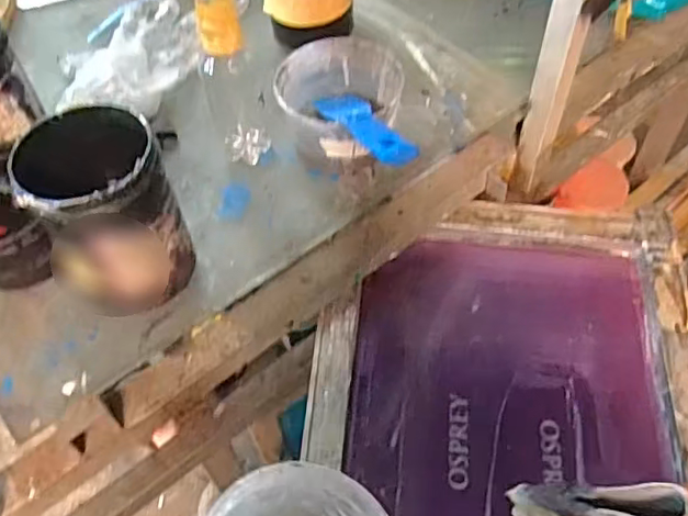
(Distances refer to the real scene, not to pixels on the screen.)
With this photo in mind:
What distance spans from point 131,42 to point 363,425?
510 millimetres

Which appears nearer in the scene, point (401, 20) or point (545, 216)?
point (545, 216)

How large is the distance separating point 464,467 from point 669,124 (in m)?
0.814

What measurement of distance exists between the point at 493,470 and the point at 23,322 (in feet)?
1.525

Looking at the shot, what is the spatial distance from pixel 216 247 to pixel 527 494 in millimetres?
356

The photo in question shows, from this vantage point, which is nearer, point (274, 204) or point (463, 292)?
point (274, 204)

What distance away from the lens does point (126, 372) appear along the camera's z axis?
585mm

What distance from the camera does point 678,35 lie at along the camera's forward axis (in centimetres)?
85.0

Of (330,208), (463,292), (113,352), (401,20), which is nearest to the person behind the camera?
(113,352)

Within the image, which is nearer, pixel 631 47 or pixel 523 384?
pixel 523 384

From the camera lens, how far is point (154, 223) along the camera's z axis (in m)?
0.535

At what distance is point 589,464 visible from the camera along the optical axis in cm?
65.0

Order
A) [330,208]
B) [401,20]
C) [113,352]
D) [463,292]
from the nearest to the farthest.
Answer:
[113,352] → [330,208] → [463,292] → [401,20]

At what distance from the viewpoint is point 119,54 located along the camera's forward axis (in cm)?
74.2

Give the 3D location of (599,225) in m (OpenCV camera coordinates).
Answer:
(0.293, -0.037, 0.757)

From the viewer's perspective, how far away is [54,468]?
581 millimetres

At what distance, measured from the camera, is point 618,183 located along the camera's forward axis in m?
1.145

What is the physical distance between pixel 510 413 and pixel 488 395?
0.027 meters

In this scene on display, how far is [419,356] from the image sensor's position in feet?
2.321

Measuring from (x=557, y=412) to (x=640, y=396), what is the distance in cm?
9.0

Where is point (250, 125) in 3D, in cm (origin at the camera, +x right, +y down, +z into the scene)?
(-10.2, -14.5, 72.1)

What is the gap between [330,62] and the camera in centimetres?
70.2

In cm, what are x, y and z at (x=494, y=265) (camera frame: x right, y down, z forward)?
(17.4, 0.8, 76.5)
